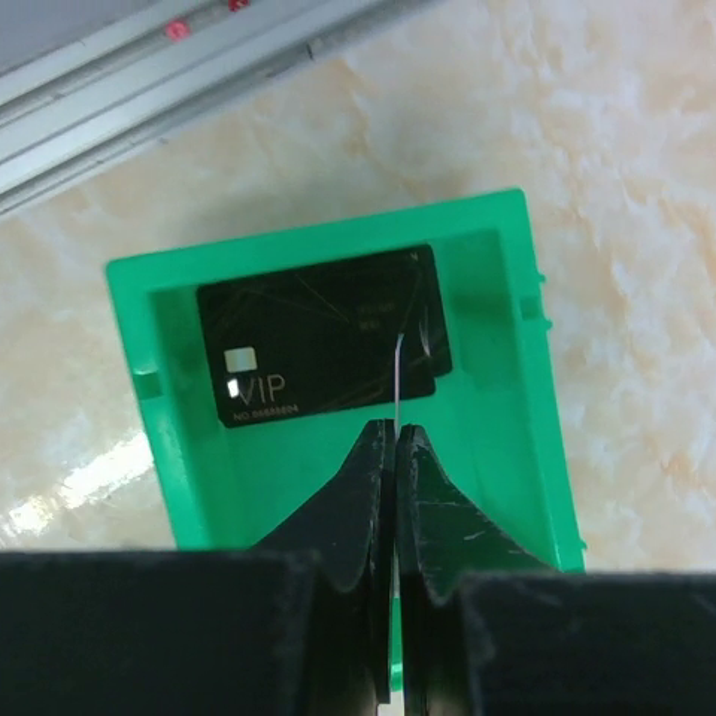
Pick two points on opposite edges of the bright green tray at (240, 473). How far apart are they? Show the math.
Physical size ≈ 11.6 cm
Edges: (152, 448), (550, 378)
Apparent size = sqrt((550 - 152)^2 + (448 - 378)^2) = 404 px
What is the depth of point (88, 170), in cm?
24.6
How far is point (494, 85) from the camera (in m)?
0.261
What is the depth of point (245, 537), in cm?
25.2
